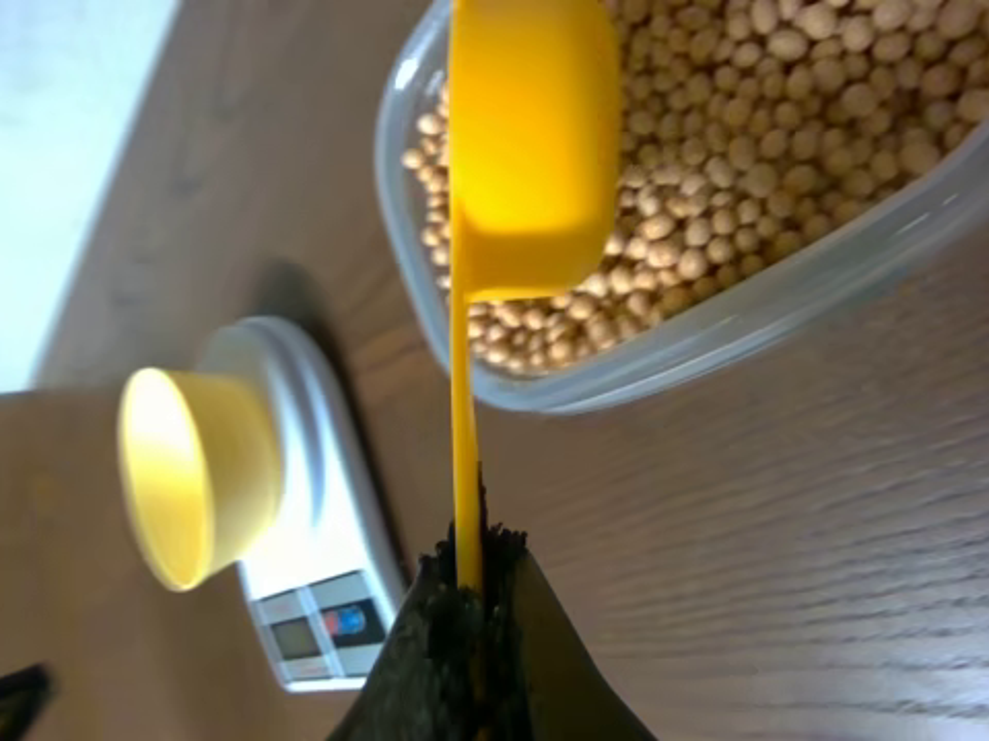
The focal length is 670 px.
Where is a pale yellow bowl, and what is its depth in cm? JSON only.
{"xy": [198, 439], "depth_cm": 31.5}
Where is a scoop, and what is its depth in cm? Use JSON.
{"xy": [532, 58], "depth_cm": 11.4}
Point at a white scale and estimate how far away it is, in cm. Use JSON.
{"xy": [322, 575], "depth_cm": 36.6}
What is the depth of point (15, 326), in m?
0.841
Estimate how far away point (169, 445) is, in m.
0.401
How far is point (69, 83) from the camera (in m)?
0.519
